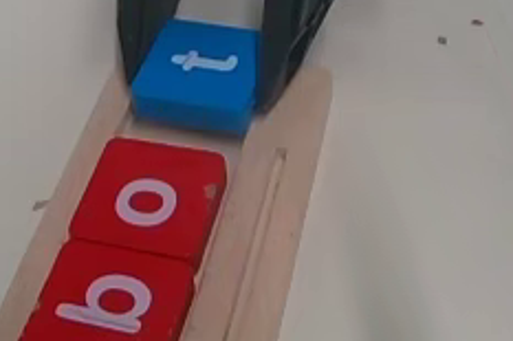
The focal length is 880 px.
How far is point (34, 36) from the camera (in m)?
0.257
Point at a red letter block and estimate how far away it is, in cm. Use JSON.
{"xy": [111, 309], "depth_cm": 17.9}
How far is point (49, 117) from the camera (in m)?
0.233
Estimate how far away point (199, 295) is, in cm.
18.8
